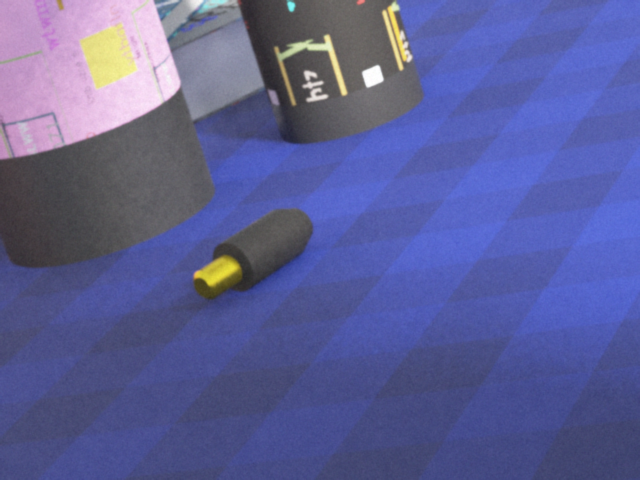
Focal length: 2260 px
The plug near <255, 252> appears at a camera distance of 0.670 metres.
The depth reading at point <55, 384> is 0.648 metres.
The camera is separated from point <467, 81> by 0.825 metres.
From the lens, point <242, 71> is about 0.904 metres away.
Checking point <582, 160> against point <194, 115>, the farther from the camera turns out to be point <194, 115>.
